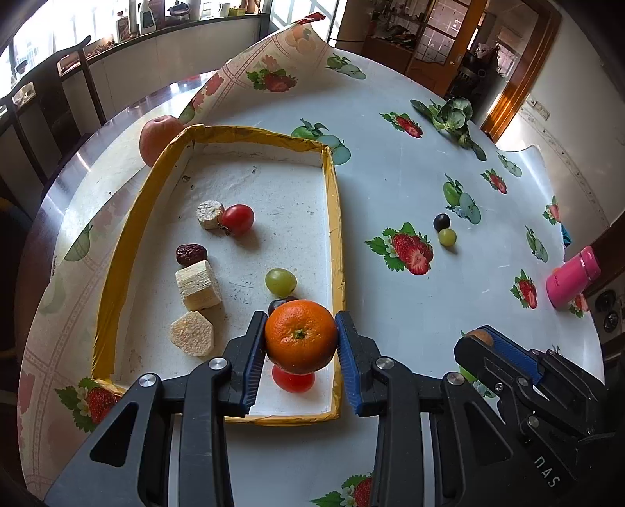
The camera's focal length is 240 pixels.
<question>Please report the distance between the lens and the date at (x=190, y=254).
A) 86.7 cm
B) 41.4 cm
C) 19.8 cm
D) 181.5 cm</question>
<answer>C</answer>
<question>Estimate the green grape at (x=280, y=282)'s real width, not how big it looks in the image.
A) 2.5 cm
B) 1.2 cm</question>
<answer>A</answer>
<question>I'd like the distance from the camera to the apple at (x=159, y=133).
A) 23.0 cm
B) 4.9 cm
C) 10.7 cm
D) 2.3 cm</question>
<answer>A</answer>
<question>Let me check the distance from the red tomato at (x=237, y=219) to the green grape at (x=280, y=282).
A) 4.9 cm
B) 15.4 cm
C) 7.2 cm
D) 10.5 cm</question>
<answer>C</answer>
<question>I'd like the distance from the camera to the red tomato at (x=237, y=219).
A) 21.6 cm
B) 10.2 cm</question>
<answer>A</answer>
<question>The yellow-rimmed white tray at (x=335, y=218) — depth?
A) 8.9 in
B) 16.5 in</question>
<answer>A</answer>
